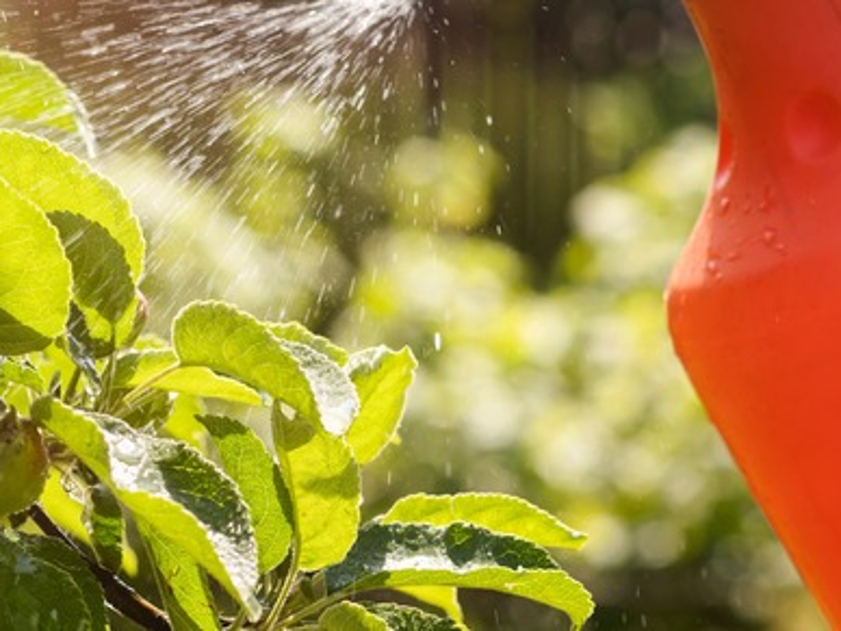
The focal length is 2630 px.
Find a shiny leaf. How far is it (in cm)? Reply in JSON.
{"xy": [165, 493], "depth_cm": 49.8}
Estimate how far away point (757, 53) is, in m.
0.675
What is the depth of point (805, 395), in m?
0.644
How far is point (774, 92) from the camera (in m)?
0.671
